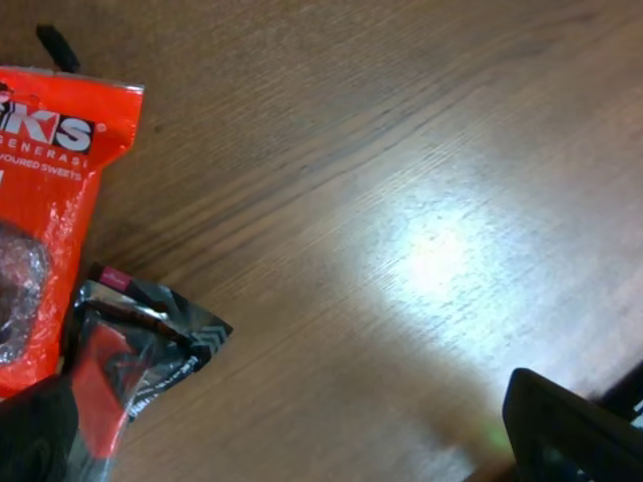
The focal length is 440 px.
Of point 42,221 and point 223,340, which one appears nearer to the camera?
point 42,221

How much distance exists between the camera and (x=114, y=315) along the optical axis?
0.735ft

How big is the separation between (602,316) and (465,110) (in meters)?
0.234

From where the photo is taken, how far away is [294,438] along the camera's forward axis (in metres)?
0.294

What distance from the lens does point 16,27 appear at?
7.50 inches

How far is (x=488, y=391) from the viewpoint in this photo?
1.170ft

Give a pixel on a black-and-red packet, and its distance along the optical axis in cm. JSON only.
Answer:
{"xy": [138, 340], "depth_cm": 22.5}

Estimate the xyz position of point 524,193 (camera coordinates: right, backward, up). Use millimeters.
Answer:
(148, -329, 35)

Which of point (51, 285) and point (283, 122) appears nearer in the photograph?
point (51, 285)

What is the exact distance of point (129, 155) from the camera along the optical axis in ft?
0.721

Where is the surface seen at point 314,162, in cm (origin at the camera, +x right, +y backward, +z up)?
(-0.5, -26.0, 4.7)

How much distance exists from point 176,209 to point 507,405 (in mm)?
190

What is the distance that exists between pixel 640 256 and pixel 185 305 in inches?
15.37

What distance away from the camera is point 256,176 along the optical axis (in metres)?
0.248

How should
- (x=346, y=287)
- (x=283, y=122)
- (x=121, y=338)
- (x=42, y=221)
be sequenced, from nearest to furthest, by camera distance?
1. (x=42, y=221)
2. (x=121, y=338)
3. (x=283, y=122)
4. (x=346, y=287)

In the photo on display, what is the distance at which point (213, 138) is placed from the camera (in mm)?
235

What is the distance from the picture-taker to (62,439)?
8.6 centimetres

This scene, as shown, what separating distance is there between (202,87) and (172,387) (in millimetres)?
173
